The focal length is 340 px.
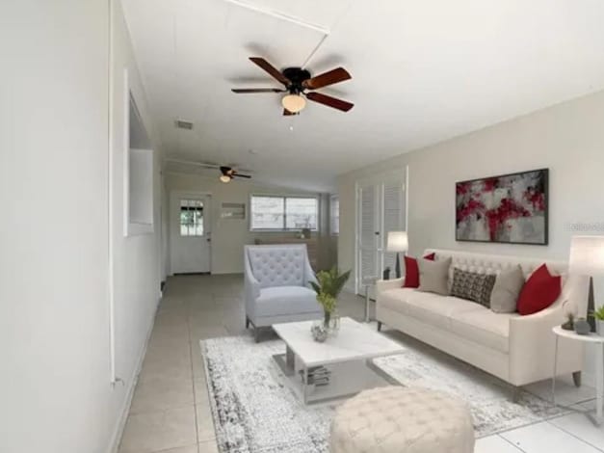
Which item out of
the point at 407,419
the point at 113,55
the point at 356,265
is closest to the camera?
the point at 407,419

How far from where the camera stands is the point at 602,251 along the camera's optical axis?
7.13 ft

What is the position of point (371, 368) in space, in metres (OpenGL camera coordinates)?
(0.55, -1.12, -2.69)

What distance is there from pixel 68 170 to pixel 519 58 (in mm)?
2682

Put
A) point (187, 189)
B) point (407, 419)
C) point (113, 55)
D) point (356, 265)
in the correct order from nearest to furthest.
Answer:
1. point (407, 419)
2. point (113, 55)
3. point (356, 265)
4. point (187, 189)

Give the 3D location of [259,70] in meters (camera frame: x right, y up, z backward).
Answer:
(-0.35, 1.29, -2.83)

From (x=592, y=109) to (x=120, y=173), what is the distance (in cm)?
353

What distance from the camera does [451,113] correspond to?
3.38 m

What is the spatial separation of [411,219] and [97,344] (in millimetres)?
4139

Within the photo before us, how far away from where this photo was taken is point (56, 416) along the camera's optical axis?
3.56 feet

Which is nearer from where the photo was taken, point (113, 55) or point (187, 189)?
point (113, 55)

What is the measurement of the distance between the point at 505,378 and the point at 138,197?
363 cm

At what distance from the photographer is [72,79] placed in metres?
1.24

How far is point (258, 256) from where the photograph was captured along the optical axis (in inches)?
167

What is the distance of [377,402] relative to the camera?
1.57 meters

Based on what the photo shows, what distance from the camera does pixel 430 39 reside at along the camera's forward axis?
7.12 feet

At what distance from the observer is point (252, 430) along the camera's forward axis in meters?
2.05

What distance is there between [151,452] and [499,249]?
11.5ft

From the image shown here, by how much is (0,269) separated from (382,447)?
1359 mm

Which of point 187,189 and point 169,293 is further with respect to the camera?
point 187,189

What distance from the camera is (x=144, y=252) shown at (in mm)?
3518

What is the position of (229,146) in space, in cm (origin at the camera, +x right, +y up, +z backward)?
(-114, 127, -540)

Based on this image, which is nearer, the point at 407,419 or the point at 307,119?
the point at 407,419
